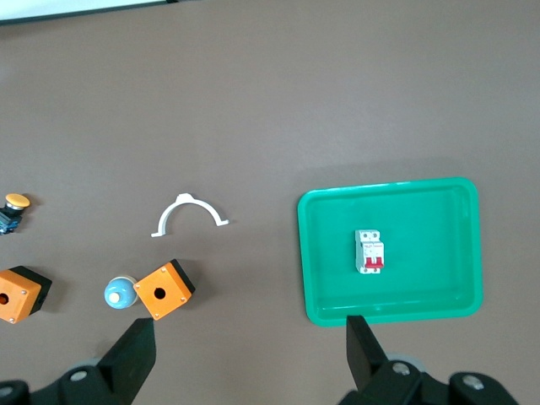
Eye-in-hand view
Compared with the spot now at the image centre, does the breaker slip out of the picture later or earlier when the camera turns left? earlier
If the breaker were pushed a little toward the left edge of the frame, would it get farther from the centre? no
